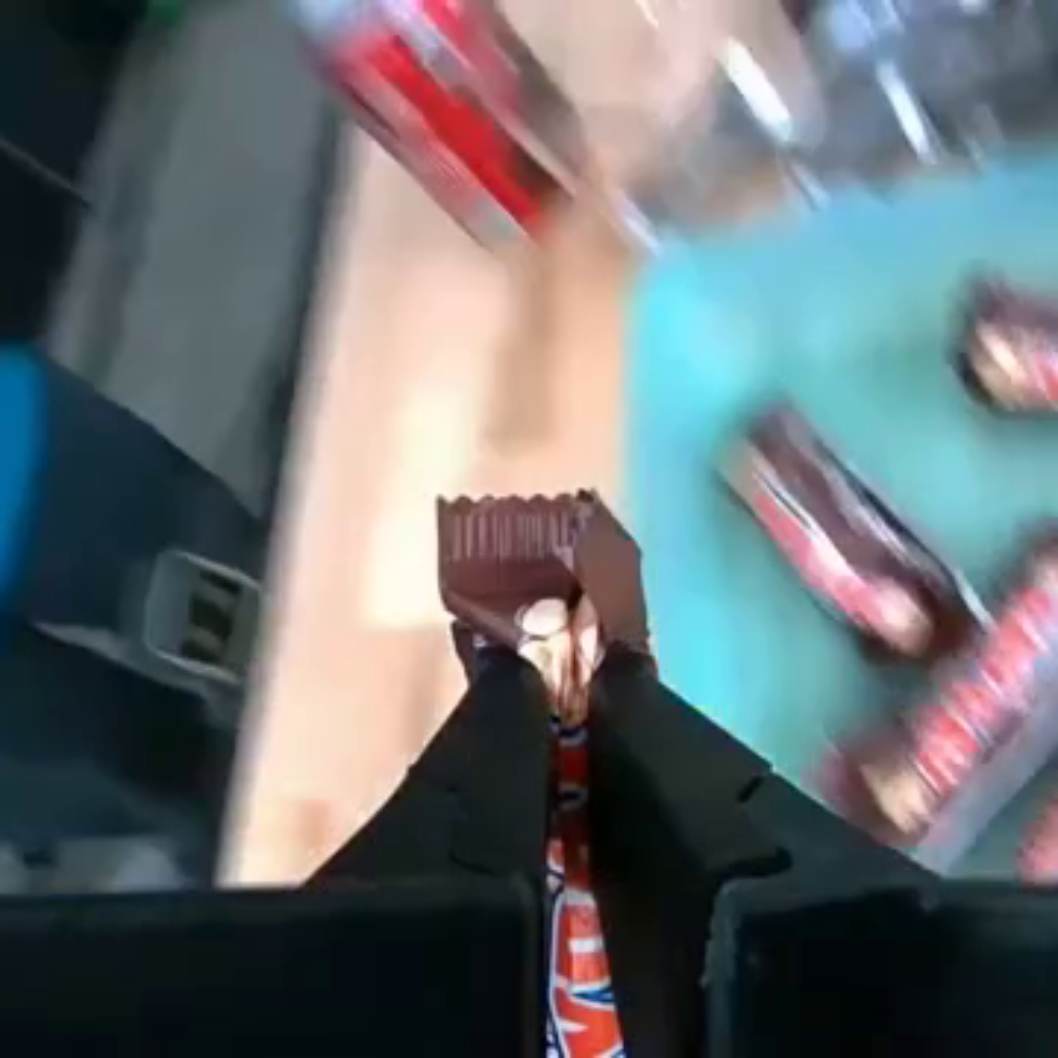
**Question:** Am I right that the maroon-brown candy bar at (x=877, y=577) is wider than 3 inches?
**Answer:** no

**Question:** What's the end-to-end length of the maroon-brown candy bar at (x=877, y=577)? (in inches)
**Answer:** about 3.4 inches

